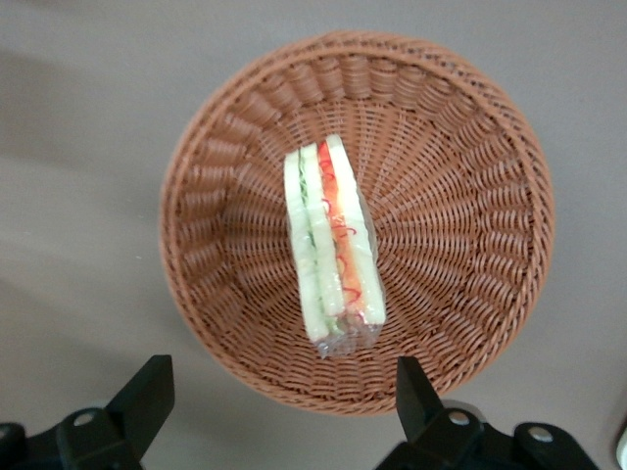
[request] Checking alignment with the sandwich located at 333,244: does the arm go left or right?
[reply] Right.
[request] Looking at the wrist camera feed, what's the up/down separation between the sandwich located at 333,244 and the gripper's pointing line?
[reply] 3.6 cm up.
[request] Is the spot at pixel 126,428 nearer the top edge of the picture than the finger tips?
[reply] No.
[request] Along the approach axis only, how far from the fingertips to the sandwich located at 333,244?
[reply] 8.5 cm.
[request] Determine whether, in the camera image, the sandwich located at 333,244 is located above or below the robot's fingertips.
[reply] Above.
